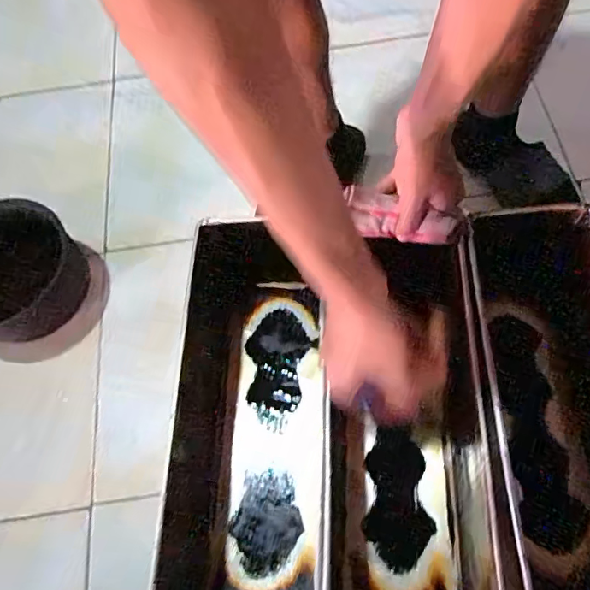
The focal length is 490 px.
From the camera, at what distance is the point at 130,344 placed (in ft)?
2.523

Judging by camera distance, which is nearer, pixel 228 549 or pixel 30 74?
pixel 228 549

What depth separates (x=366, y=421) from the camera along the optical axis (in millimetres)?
535

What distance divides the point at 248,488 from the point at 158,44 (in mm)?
431

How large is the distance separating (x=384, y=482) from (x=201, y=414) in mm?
220

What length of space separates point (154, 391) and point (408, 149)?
51.4 centimetres

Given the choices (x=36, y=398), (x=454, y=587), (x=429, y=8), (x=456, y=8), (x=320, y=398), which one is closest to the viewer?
(x=456, y=8)

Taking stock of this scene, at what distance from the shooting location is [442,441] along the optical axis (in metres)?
0.516

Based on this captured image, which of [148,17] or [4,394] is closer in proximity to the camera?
[148,17]

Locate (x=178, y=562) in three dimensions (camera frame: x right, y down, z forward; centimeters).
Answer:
(-11.6, 27.3, 49.3)

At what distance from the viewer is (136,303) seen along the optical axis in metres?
0.793

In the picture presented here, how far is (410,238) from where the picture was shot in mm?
510

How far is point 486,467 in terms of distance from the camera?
393 mm

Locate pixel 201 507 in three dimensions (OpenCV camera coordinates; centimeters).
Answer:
(-9.8, 22.9, 52.1)

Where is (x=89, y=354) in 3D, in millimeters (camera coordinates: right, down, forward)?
(-310, 94, 773)

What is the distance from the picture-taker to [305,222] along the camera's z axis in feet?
1.057

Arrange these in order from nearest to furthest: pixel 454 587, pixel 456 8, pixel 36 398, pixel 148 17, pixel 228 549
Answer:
pixel 148 17
pixel 456 8
pixel 454 587
pixel 228 549
pixel 36 398

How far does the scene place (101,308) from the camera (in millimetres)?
794

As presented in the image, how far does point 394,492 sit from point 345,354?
0.759 feet

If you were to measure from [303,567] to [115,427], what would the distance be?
360 millimetres

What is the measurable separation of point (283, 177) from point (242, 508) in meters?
0.372

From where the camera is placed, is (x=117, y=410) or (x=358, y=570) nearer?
(x=358, y=570)

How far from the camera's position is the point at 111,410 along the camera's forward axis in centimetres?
72.3
